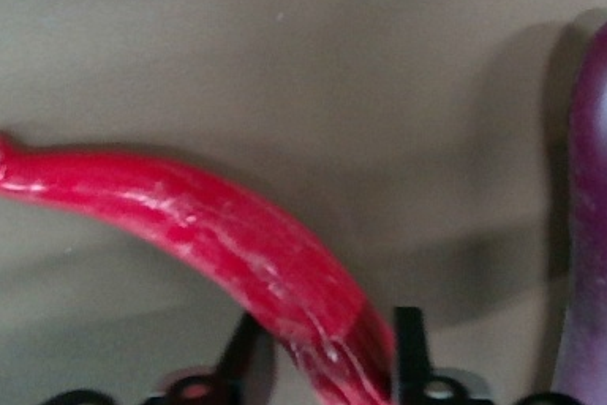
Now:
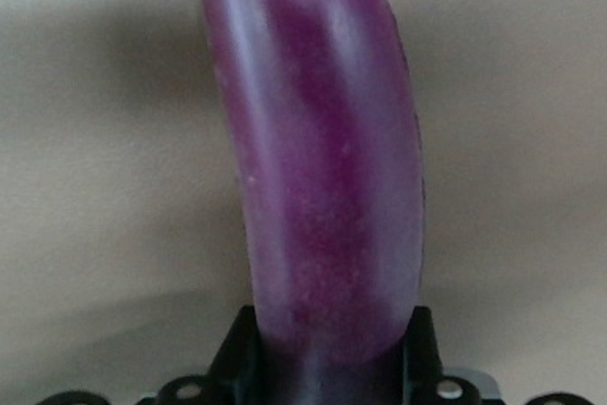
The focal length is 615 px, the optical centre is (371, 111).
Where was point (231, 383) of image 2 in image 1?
on the gripper
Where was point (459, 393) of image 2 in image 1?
on the gripper
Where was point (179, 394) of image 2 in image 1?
on the gripper
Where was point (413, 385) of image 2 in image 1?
on the gripper
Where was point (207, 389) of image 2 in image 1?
on the gripper
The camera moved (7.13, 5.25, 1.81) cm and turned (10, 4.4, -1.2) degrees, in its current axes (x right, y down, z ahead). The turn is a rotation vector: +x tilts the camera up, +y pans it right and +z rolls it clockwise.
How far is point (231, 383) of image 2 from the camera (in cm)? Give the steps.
Same point in image 1: it moves with the camera, so can't triangulate
Estimated depth ≈ 12.3 cm
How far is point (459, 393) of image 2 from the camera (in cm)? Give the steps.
Same point in image 1: it moves with the camera, so can't triangulate
Estimated depth ≈ 11.6 cm
